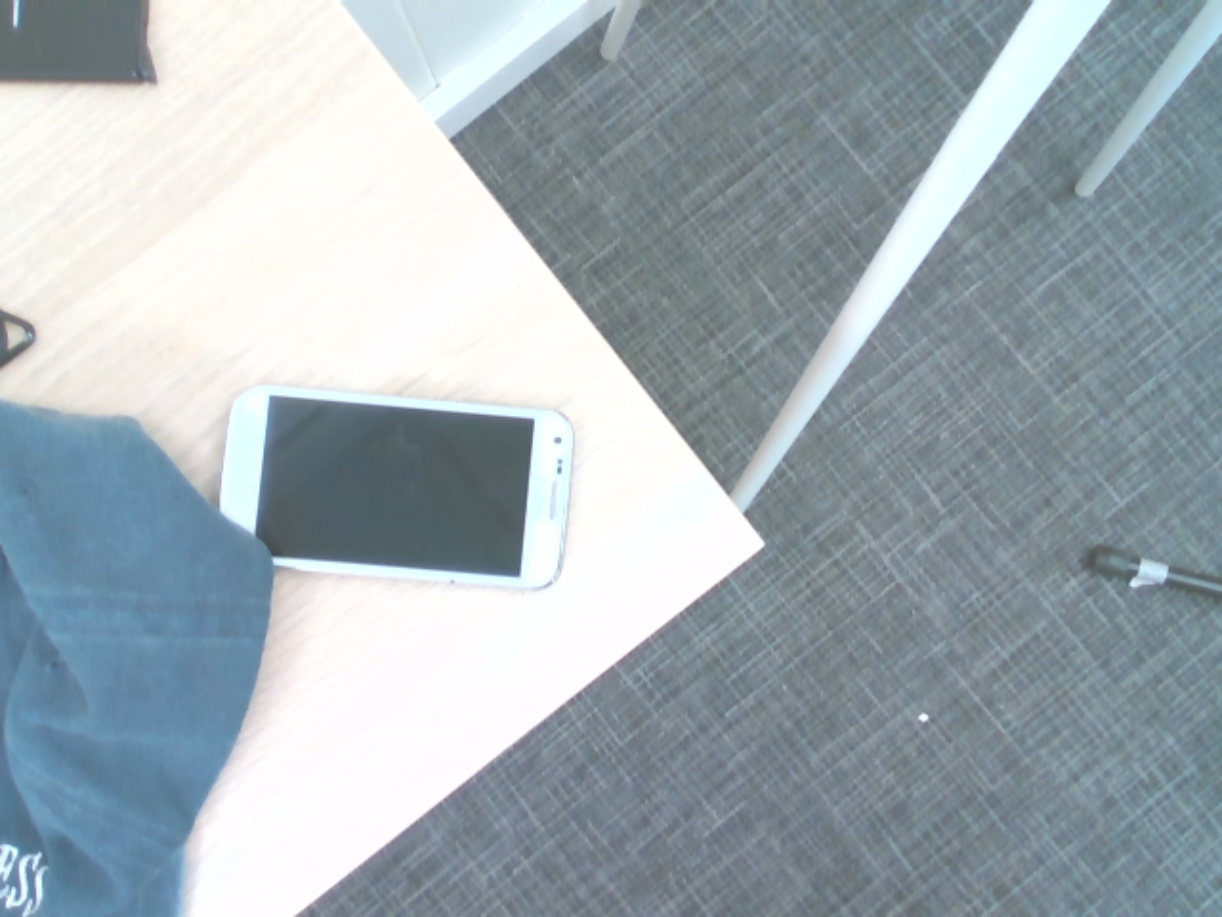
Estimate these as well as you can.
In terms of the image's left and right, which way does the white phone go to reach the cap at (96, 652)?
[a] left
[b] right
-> a
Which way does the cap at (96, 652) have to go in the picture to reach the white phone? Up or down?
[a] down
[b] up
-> b
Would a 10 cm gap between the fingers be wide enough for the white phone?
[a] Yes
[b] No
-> a
